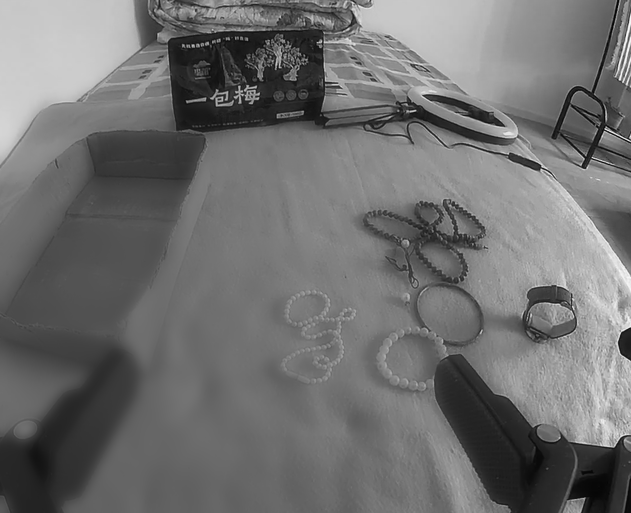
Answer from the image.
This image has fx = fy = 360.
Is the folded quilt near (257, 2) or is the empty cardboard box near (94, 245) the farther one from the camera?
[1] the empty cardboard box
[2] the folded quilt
2
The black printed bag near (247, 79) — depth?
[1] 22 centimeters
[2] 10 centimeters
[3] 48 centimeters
3
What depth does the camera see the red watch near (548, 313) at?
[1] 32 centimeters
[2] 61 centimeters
1
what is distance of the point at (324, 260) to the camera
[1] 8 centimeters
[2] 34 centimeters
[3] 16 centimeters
2
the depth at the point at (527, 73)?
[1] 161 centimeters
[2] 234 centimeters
1
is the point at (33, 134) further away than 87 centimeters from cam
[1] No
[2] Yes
1
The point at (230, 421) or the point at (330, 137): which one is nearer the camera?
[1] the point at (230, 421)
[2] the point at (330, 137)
1
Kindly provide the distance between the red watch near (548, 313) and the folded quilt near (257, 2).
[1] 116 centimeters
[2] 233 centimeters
1
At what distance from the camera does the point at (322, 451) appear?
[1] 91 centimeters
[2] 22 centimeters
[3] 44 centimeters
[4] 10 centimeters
2
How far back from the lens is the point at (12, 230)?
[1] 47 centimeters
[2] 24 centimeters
2
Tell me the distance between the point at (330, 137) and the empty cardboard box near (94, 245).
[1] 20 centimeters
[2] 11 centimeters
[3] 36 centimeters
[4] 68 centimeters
3
